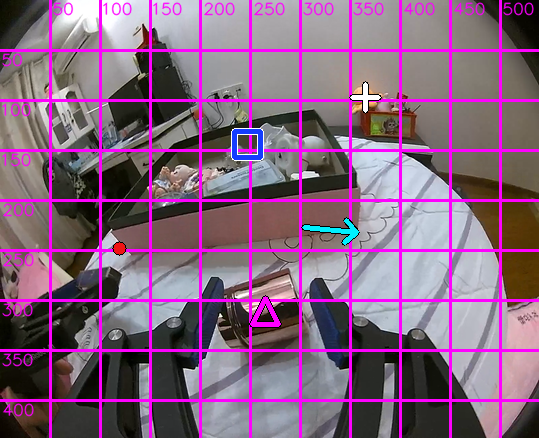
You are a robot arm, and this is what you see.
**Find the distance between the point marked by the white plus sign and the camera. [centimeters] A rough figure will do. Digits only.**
87

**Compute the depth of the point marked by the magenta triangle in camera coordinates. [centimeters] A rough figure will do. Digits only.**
11

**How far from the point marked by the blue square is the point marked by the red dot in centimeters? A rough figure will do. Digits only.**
28

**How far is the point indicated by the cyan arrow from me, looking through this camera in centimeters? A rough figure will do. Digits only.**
18

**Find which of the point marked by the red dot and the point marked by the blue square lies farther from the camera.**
point marked by the blue square

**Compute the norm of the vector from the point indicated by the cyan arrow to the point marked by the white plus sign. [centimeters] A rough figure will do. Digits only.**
111

